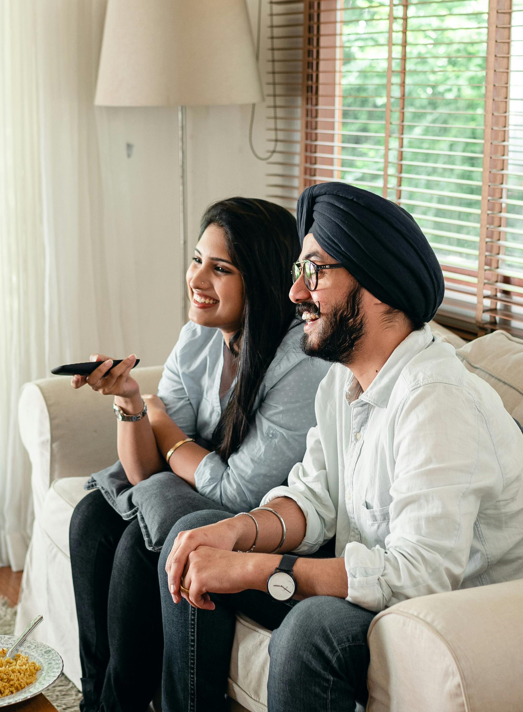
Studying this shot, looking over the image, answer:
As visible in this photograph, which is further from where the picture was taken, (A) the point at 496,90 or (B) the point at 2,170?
(B) the point at 2,170

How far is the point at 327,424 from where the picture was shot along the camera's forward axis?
1567 millimetres

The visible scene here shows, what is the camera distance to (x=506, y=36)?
2.18 metres

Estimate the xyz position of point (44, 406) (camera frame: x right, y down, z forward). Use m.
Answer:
(-0.53, 0.12, 2.12)

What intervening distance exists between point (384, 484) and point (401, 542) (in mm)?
158

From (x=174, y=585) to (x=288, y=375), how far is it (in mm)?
558

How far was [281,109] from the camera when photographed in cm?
311

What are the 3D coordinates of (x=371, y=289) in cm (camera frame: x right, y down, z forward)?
(17, -11, 136)

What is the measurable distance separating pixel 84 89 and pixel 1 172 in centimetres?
40

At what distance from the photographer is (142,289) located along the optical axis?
3056mm

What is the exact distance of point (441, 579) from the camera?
124cm

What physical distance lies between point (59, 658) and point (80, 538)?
1.64 feet

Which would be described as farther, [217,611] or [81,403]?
[81,403]

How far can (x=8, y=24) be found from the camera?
102 inches

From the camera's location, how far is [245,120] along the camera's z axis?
3138 mm

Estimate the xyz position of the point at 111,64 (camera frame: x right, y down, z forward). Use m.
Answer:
(-0.45, -0.88, 2.57)

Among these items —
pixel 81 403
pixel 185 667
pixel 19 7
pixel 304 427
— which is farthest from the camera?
pixel 19 7

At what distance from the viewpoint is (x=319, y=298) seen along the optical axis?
1.41 metres

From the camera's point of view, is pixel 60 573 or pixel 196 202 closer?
pixel 60 573

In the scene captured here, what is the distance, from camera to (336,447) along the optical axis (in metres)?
1.57

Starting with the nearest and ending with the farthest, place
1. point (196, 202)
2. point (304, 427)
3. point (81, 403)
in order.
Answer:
point (304, 427), point (81, 403), point (196, 202)

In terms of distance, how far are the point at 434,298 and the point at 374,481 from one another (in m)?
0.31

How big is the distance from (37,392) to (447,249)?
119 centimetres
